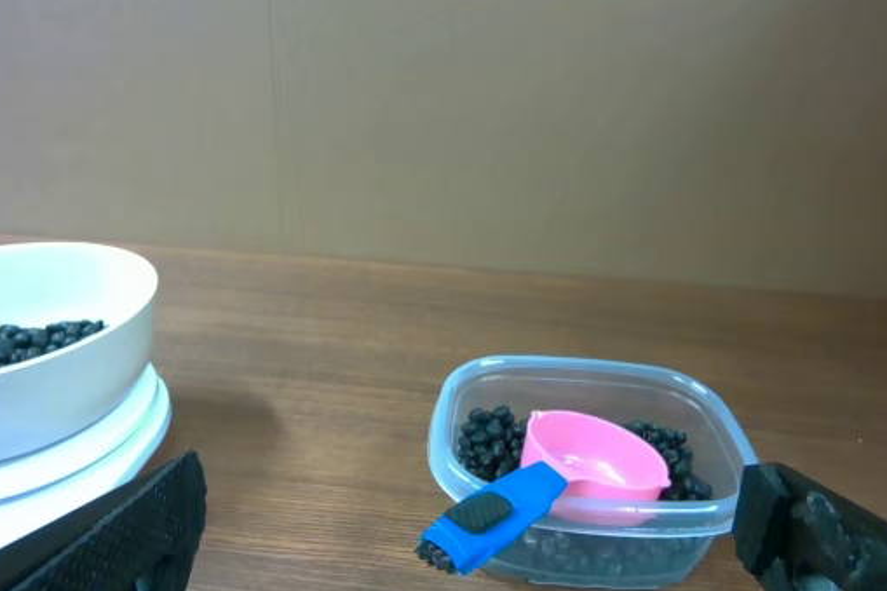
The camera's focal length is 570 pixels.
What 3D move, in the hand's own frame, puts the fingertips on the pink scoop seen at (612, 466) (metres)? 0.071 right / 0.149 down / 0.167 forward
